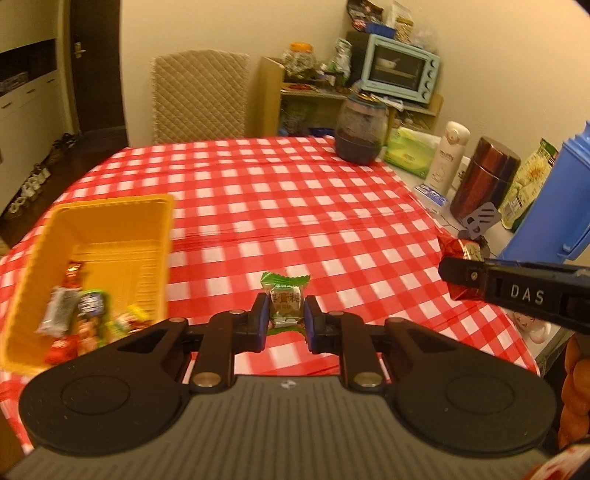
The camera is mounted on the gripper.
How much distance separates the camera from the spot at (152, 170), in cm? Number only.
54.6
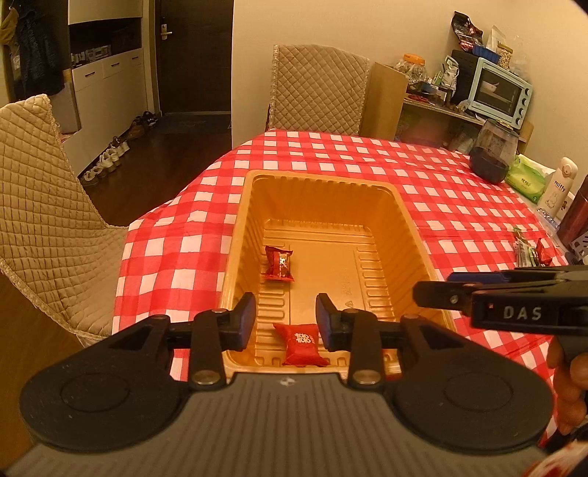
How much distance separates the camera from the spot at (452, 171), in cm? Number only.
59.7
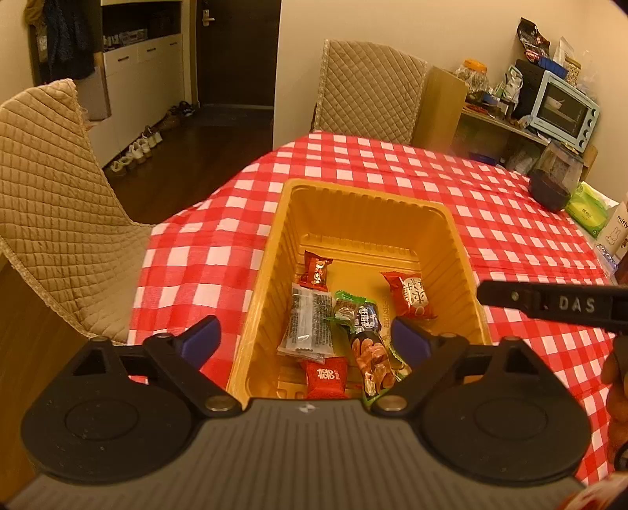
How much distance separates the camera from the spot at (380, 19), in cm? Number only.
100.5
